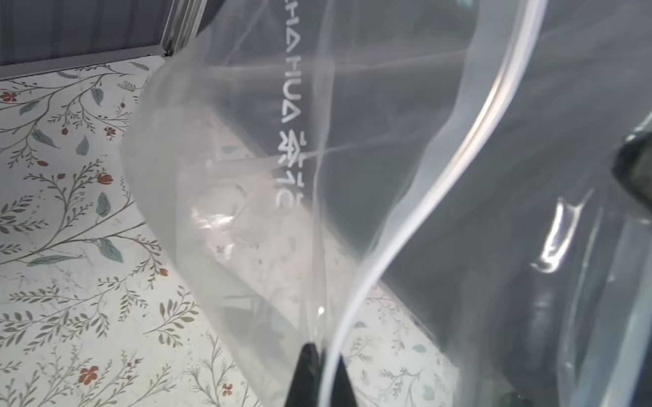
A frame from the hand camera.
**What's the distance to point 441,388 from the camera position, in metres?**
The depth of point 441,388 is 0.513 metres.

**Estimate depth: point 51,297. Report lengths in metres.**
The z-distance from the camera to point 51,297 is 0.319 metres.

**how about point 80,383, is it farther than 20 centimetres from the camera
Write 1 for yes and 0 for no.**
1

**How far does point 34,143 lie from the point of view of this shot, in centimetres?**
Seen from the camera, point 34,143 lies at a depth of 37.6 centimetres.

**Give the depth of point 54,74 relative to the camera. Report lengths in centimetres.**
The range from the camera to point 54,74 is 43.1 centimetres.

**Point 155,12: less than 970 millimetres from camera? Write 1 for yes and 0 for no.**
1

